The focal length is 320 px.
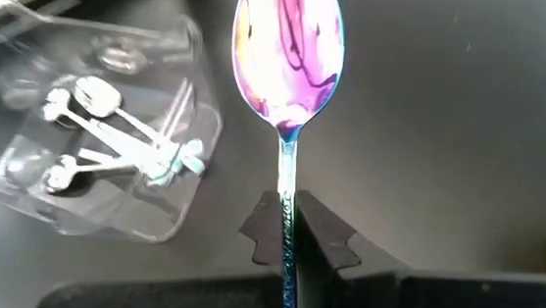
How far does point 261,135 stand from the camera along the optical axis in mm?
315

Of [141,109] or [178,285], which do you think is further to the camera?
[141,109]

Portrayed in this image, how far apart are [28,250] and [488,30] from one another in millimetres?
507

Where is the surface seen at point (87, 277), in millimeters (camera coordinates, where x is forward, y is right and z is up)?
(277, -169, -112)

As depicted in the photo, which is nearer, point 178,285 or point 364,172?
point 178,285

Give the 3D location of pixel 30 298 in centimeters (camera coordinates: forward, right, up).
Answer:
(27.4, -22.0, -13.2)

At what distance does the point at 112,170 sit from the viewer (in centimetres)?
31.1

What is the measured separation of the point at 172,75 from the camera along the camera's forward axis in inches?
14.12

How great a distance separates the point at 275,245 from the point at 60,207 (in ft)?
1.067

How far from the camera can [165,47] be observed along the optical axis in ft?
1.255

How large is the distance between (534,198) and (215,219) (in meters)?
0.260

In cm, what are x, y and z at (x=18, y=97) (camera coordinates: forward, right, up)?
(36.3, -30.4, 6.7)

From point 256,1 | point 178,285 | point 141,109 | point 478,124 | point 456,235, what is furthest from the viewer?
point 141,109

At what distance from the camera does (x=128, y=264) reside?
0.278m

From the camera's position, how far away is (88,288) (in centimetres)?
3.4

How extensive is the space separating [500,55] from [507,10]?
0.201 feet

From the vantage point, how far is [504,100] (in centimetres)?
29.8

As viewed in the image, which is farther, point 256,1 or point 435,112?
point 435,112

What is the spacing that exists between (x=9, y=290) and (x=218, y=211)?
0.690 ft

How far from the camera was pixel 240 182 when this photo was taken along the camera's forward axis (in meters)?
0.297

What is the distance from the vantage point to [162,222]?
0.291 meters

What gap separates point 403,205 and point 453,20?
213mm

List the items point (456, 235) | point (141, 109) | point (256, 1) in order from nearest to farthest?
point (256, 1) → point (456, 235) → point (141, 109)
